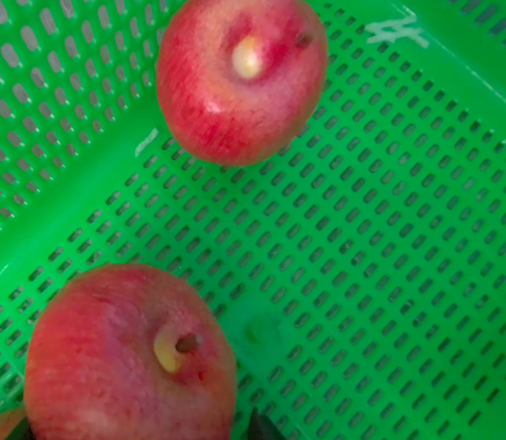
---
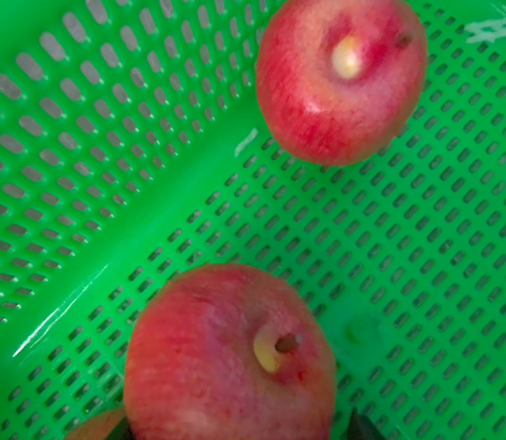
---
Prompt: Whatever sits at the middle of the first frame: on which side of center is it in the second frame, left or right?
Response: right

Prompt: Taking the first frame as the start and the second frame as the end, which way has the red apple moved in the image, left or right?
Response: right

